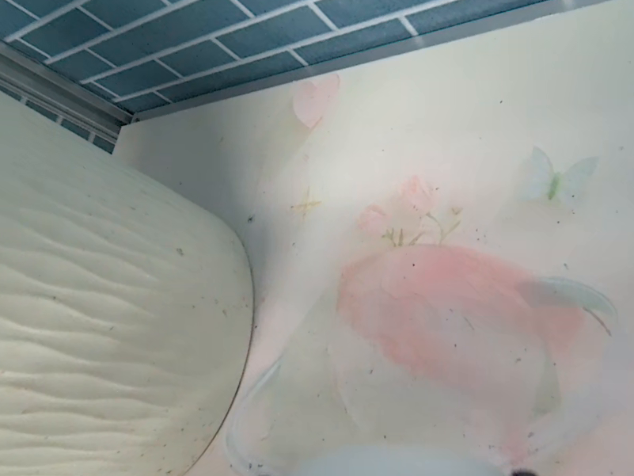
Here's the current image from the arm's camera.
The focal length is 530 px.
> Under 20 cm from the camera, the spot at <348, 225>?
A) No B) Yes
A
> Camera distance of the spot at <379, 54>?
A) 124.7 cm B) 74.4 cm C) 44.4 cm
C
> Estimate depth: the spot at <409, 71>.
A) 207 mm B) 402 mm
B
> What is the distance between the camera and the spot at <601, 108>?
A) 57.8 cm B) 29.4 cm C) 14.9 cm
B
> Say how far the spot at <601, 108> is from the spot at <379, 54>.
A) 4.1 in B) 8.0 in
B
